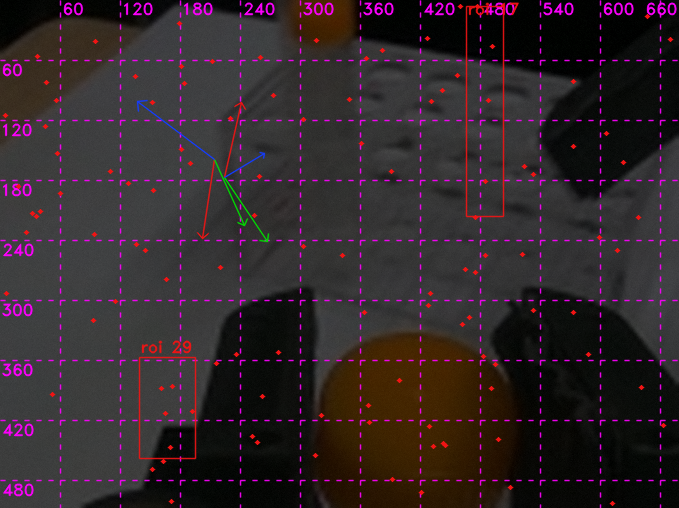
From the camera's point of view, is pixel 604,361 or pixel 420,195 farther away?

pixel 420,195

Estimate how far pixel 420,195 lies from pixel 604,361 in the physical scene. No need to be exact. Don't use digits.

twenty-six centimetres

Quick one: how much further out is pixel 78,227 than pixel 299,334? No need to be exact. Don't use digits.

thirty-four centimetres

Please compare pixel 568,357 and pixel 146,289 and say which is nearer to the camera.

pixel 568,357

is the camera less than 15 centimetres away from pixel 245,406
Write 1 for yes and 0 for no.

1

